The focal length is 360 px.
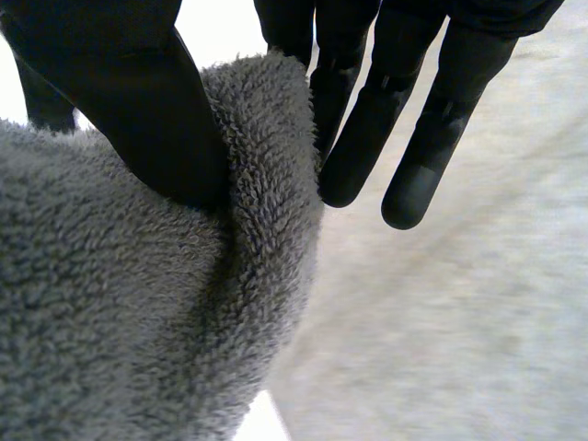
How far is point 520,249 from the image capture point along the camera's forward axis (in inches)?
22.94

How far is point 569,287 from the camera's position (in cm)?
54.0

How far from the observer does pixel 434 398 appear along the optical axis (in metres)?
0.565

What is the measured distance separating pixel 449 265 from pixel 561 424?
256 mm

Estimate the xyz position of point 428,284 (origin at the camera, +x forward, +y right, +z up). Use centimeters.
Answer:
(62.3, 23.0, -11.0)

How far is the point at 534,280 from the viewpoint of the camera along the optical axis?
561 mm

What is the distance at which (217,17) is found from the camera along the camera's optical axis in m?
0.812

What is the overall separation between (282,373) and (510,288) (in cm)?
41.6

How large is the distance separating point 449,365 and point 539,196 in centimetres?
31.3

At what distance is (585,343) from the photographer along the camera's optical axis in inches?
20.15

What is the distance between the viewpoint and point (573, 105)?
618mm

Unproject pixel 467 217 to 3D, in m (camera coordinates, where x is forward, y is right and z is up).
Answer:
(0.632, 0.303, 0.005)

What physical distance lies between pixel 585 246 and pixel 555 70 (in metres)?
0.328

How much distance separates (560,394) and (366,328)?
11.17 inches

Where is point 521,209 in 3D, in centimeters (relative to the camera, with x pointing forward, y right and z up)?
(60.1, 37.8, 1.9)

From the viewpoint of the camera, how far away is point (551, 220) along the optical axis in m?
0.577

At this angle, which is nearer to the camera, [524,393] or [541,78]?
[524,393]

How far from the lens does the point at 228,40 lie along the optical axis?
32.70 inches

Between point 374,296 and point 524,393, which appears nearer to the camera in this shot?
point 524,393

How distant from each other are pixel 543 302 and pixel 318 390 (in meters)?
0.389

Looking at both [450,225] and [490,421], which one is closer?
[490,421]
